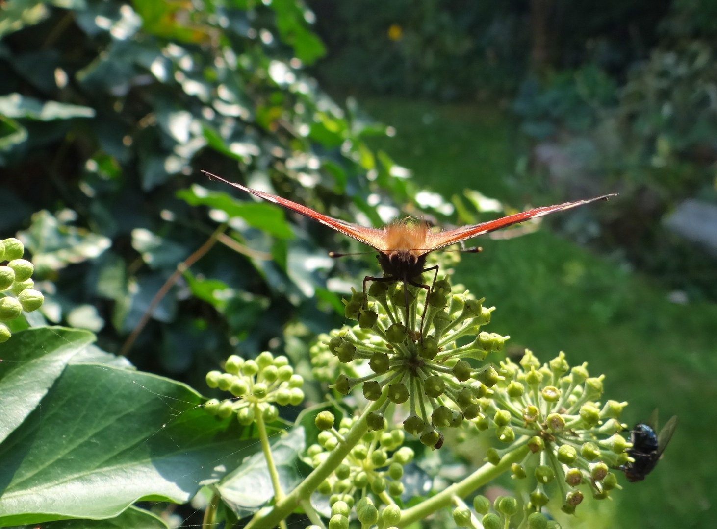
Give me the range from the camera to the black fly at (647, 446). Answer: 0.127 m.
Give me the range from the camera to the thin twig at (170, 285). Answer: 0.211 m.
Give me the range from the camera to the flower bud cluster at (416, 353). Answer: 0.106 m.
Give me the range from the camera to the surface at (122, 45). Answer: 0.223 m.
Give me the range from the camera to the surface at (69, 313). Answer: 0.192 m.
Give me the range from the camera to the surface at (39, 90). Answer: 0.227 m.
